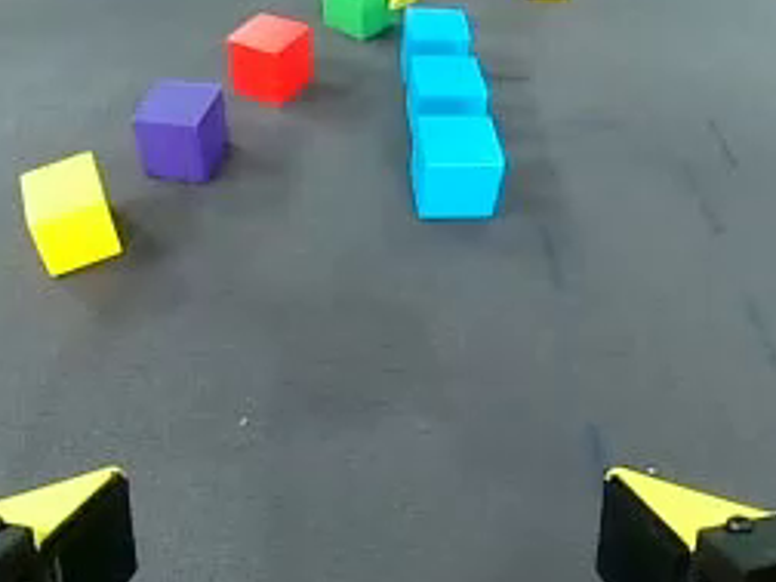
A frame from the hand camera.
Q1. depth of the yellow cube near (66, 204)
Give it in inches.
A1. About 8.3 inches.

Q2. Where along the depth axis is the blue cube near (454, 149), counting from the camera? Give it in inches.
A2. 9.5 inches.

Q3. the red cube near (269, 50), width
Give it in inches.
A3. About 1.6 inches across.

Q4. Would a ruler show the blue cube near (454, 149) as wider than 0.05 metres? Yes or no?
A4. no

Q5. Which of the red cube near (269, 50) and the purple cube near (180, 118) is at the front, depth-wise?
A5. The purple cube, by the look of it.

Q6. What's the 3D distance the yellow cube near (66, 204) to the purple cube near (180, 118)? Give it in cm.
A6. About 5.9 centimetres, straight-line.

